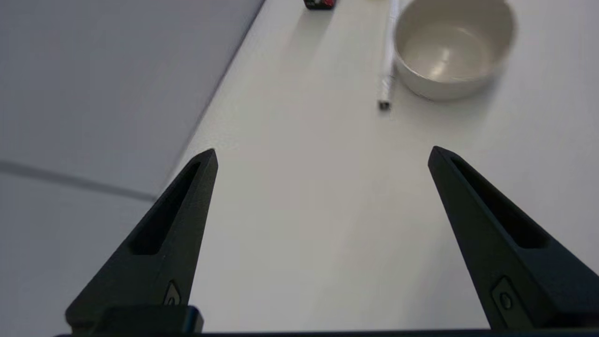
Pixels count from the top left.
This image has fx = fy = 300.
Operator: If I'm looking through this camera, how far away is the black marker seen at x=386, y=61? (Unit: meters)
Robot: 0.371 m
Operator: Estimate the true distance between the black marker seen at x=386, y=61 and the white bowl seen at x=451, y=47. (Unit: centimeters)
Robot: 7.3 cm
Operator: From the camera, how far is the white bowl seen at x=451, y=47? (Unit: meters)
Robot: 0.342 m
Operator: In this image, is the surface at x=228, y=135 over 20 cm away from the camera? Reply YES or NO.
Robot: YES
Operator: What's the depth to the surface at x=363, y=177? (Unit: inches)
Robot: 13.6 in
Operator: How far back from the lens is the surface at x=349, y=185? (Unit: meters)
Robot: 0.347 m
